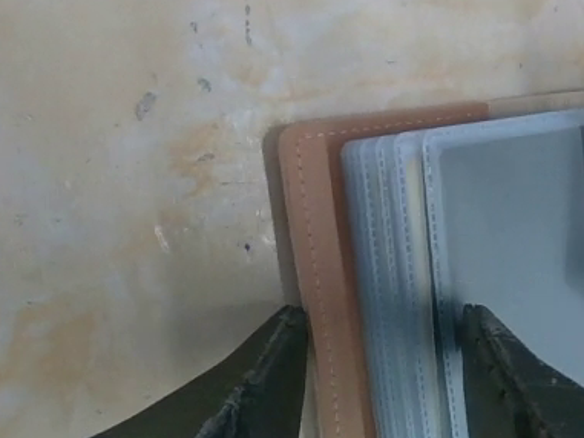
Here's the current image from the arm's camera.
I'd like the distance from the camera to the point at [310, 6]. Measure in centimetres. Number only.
15.0
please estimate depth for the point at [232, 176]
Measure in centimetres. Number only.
14.7
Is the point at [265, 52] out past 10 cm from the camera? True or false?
true
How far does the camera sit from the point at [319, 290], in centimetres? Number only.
14.8
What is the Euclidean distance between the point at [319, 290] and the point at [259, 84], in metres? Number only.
0.047
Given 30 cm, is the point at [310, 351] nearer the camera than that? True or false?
true
